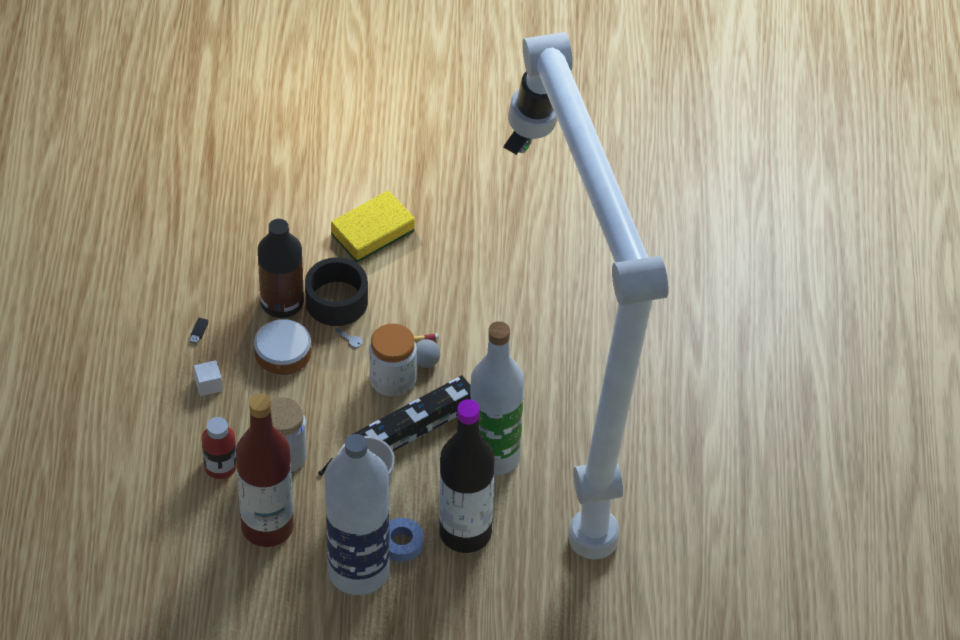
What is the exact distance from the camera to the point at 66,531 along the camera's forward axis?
15.489ft

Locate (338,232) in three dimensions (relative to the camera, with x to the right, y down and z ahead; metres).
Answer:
(-0.217, -0.134, 5.033)

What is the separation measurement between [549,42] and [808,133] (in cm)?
82.9

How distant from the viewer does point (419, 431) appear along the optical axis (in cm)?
482.1

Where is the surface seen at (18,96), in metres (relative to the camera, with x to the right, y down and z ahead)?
(-0.735, -0.356, 5.227)

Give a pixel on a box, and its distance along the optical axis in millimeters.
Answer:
[420,415], 4803 millimeters

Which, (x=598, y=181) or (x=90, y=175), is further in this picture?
(x=90, y=175)

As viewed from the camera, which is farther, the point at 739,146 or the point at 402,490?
the point at 739,146

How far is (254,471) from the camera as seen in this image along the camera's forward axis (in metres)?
4.56

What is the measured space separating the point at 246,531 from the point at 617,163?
35.61 inches

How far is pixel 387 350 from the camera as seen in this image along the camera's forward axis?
189.21 inches

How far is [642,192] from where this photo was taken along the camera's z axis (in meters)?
5.13

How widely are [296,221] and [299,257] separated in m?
0.21

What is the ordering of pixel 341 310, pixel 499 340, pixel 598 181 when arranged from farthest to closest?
1. pixel 341 310
2. pixel 499 340
3. pixel 598 181

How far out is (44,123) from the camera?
519.3cm

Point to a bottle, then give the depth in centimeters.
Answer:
(219, 449), 472.6 centimeters

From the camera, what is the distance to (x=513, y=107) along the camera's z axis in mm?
4631

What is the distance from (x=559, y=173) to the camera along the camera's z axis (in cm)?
514.8

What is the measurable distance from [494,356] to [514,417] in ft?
0.43
